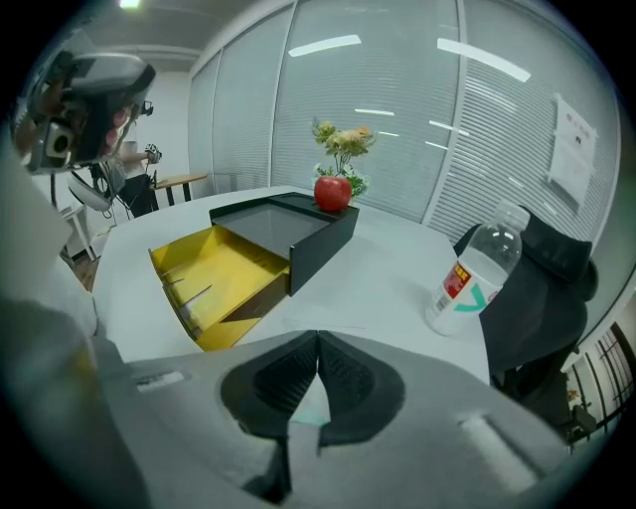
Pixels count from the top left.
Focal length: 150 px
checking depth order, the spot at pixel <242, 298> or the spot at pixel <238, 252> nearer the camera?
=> The spot at pixel <242, 298>
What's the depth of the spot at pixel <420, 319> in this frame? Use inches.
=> Roughly 7.5 in
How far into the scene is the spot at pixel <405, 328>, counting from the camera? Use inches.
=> Roughly 6.9 in
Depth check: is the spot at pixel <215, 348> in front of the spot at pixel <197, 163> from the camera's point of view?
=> Yes
